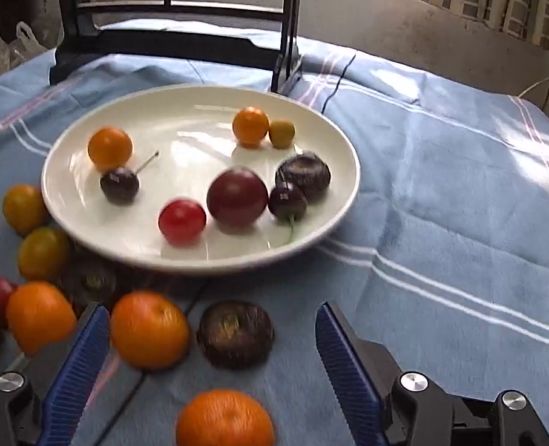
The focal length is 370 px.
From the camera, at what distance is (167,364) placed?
0.176 m

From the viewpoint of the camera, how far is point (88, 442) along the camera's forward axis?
14.7cm

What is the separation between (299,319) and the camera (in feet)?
0.720

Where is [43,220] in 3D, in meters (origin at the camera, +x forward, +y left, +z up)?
(0.242, 0.172, 0.001)

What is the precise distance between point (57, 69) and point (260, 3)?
783 millimetres

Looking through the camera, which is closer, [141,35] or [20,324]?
[20,324]

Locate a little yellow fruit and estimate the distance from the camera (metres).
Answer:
(281, 134), 0.338 metres

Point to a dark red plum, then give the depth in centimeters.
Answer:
(237, 197), 24.1 centimeters

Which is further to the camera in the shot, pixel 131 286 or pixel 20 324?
pixel 131 286

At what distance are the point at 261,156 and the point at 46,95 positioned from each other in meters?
0.325

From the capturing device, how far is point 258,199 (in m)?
0.245

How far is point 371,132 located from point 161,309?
0.314m

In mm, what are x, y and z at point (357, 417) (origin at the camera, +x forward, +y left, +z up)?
(82, -22, -48)

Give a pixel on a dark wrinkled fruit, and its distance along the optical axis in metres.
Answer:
[235, 333], 0.187 metres

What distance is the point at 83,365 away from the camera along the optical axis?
0.086m

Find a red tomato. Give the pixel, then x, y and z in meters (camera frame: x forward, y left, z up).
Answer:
[181,220], at (0.230, 0.058, 0.001)

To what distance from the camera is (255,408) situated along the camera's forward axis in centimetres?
15.3

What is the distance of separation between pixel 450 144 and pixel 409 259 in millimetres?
214

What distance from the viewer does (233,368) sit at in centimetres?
18.6

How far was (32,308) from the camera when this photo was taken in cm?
15.8

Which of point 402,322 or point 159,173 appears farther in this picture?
point 159,173
